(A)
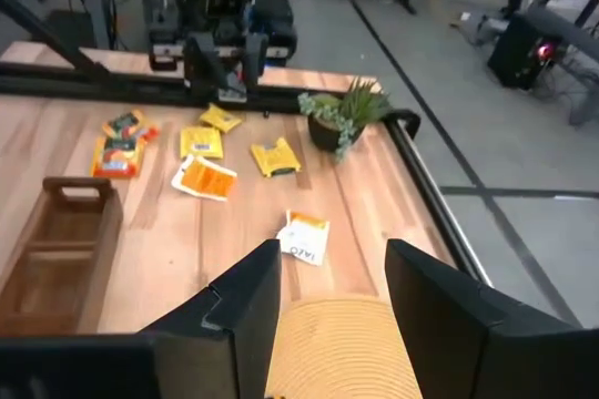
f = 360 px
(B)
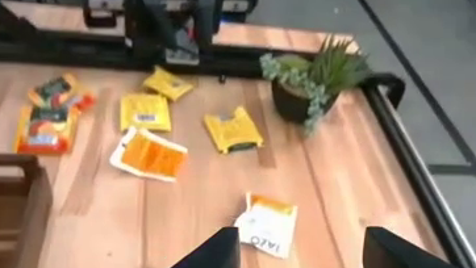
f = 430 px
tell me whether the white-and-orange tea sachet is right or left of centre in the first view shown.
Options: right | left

left

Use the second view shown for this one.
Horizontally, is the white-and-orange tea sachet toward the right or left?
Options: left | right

left

